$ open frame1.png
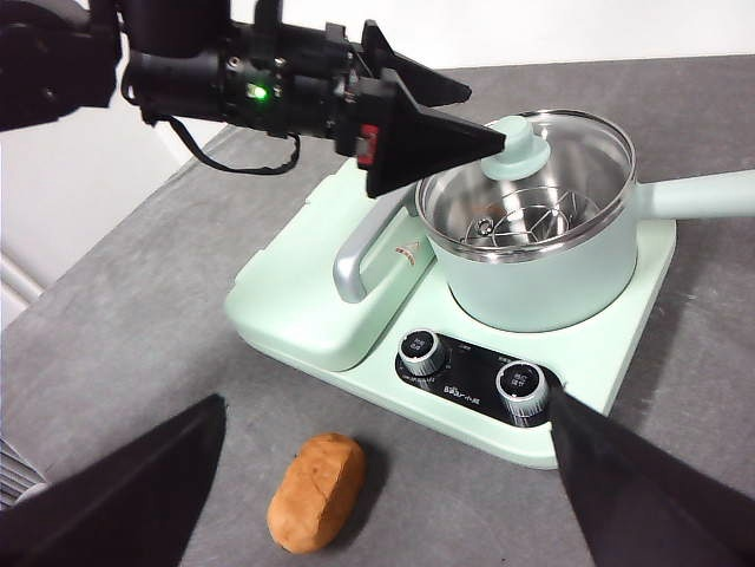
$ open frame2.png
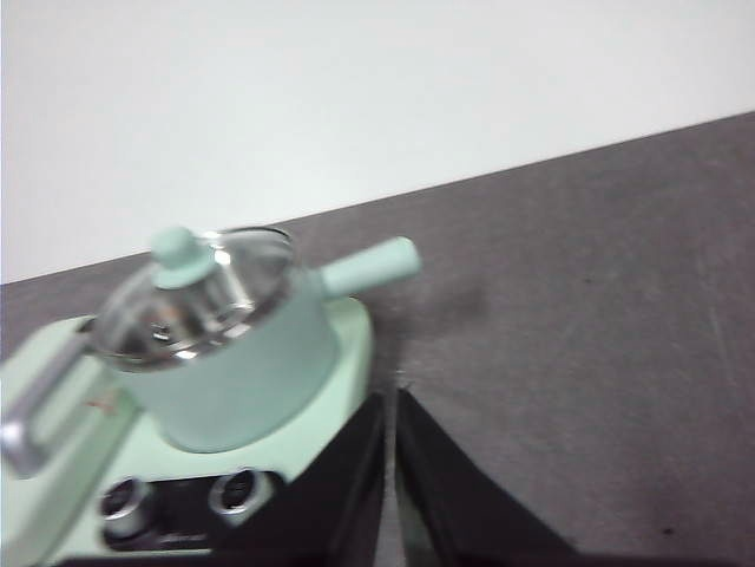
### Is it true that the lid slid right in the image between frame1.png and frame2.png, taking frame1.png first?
No.

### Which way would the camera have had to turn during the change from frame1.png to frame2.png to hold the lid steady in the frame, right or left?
Left.

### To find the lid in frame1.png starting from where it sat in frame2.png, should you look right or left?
Right.

